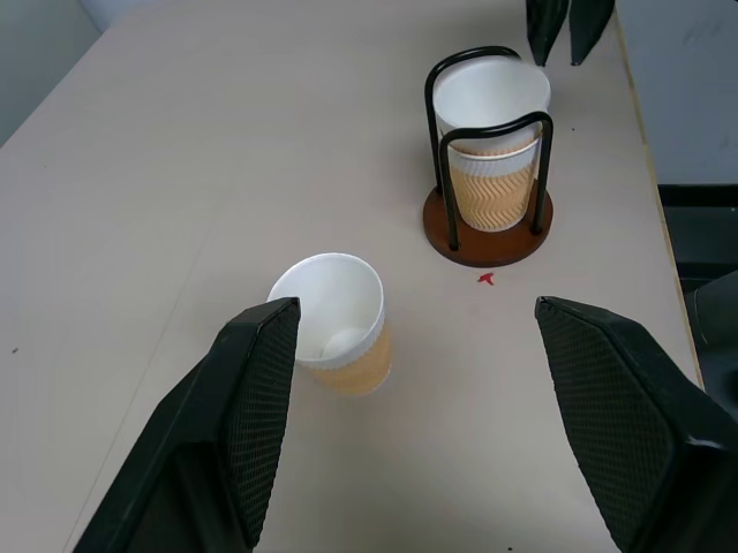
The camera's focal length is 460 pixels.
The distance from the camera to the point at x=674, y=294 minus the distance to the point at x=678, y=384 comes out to 0.247 m.
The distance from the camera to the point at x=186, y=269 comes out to 0.400 m.
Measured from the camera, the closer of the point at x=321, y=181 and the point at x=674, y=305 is the point at x=674, y=305.
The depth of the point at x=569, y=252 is 0.346 m.
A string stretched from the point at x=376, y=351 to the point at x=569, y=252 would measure 0.178 m.
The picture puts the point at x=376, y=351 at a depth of 0.271 m.
